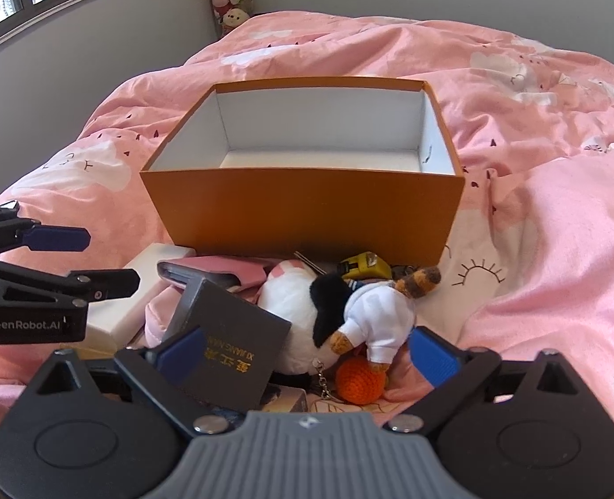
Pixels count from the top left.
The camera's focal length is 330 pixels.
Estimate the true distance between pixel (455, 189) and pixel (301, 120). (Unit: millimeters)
about 276 millimeters
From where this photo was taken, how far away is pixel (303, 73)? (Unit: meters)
about 0.558 meters
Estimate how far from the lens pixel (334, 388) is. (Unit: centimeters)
about 26.0 centimeters
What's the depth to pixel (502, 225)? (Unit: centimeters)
about 32.5 centimeters
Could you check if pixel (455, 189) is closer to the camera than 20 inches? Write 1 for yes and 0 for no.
1
